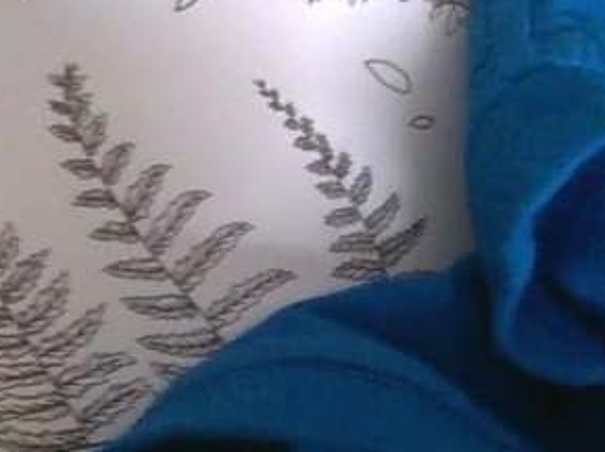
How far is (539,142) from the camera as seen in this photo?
0.380 ft

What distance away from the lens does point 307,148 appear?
0.407 feet

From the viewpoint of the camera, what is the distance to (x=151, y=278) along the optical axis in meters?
0.11

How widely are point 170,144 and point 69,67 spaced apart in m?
0.02

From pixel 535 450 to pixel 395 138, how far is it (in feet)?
0.17

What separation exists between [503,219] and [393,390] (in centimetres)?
2.8

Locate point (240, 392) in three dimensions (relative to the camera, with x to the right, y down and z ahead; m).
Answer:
(-0.008, 0.020, 0.098)

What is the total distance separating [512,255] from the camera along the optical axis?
0.11 metres

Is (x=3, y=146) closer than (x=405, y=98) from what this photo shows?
Yes

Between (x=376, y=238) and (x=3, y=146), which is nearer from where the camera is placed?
(x=3, y=146)

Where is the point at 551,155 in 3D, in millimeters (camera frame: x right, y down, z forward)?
(34, -10, 113)

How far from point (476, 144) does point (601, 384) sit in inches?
1.53

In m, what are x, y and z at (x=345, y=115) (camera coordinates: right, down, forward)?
(0.006, -0.017, 0.127)

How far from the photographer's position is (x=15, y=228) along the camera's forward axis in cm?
10.5

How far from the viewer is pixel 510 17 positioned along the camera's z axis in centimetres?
13.2

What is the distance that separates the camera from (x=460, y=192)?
5.33 inches

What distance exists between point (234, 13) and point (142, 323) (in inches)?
1.87

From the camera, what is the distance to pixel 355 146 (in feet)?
0.42

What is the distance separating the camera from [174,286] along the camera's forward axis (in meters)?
0.11

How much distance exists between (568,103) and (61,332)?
0.256 feet
